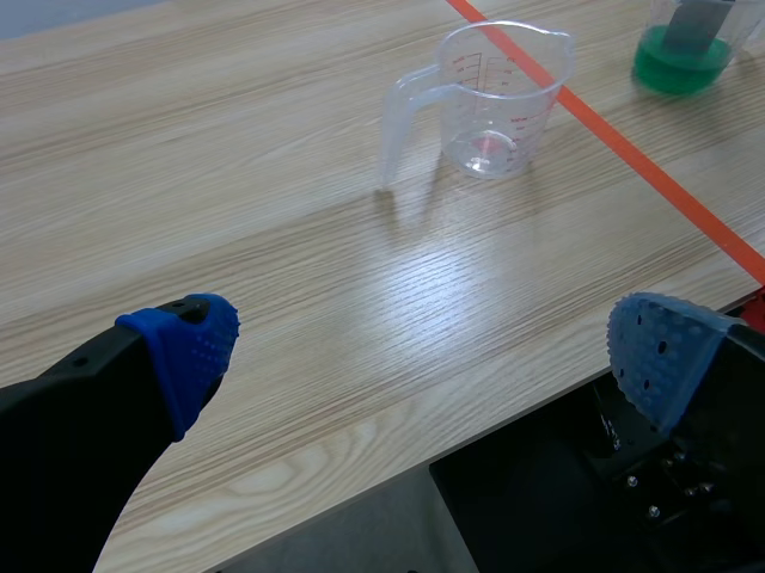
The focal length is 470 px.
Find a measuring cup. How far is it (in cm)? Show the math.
Location: (495, 108)
Edges: (385, 105), (554, 96)
Span in pixels = √((554 − 385)² + (105 − 96)²) = 169 px
Actual span ≈ 11.4 cm
Depth = focal length × actual span ÷ span in pixels = 470 × 11.4 ÷ 169 = 31.7 cm
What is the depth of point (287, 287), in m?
0.327
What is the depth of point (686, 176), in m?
0.374
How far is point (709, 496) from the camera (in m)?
0.427
